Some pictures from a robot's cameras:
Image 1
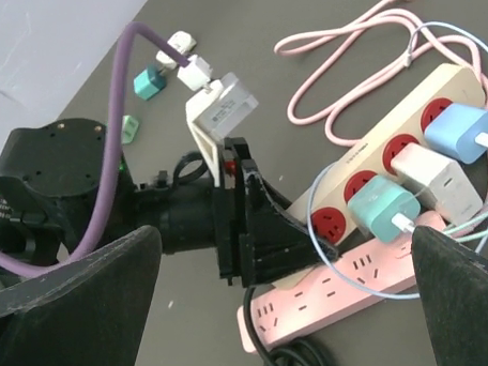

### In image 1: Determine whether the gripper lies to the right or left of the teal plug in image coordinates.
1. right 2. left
2.

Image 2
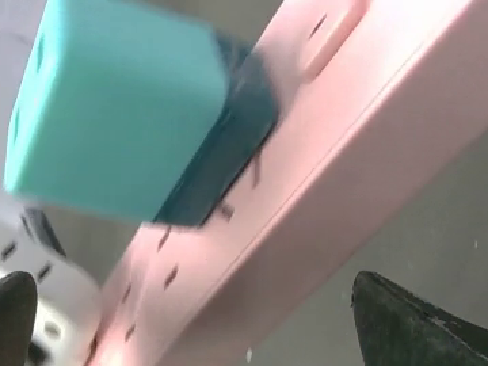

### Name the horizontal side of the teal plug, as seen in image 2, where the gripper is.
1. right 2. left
1.

